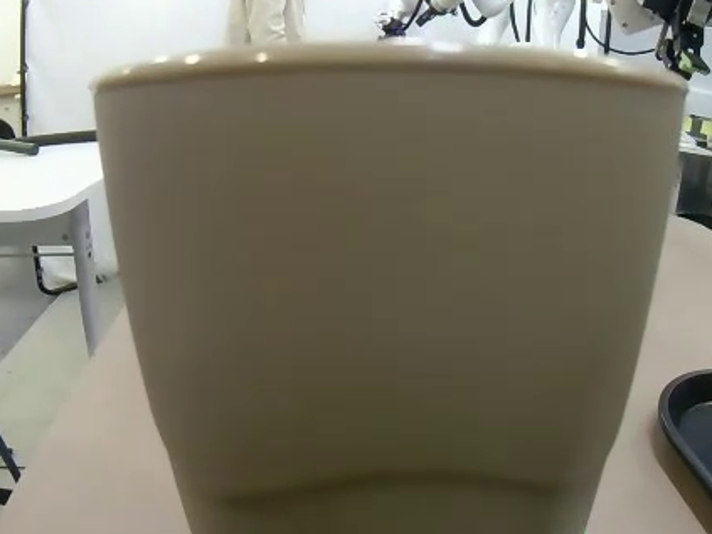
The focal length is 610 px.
Checking the spot at pixel (69,29) against the spot at pixel (462,445), the farther from the camera turns out to be the spot at pixel (69,29).
From the look of it, the spot at pixel (24,327) is 231 centimetres from the camera.
As for the tan cup at (391,322) and the spot at pixel (42,78), the farther away is the spot at pixel (42,78).
Along the camera's viewing axis, the spot at pixel (58,504) is 21 centimetres out.
The z-distance from the camera to the spot at pixel (292,117) is 5 centimetres.
In the real scene, the tan cup at (391,322) and the spot at pixel (462,445) are separated by 2 centimetres, point to point.
